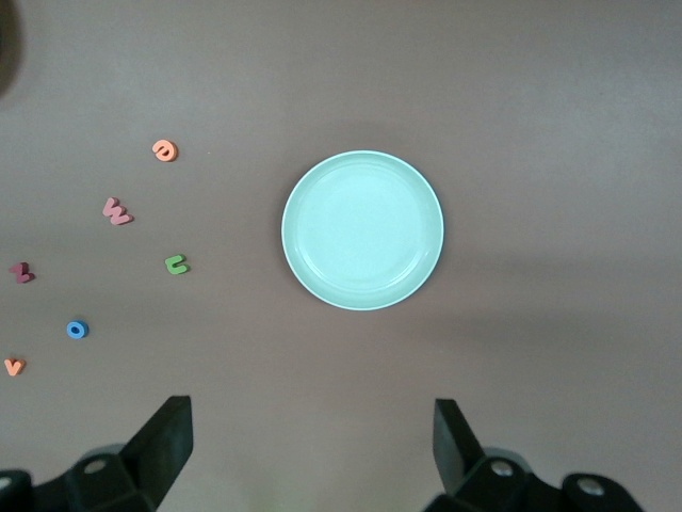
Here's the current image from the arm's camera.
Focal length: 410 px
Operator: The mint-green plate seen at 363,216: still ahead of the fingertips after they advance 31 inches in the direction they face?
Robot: No.
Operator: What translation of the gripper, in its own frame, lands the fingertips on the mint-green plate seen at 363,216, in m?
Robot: 0.040 metres to the right; 0.070 metres up; 0.366 metres forward.
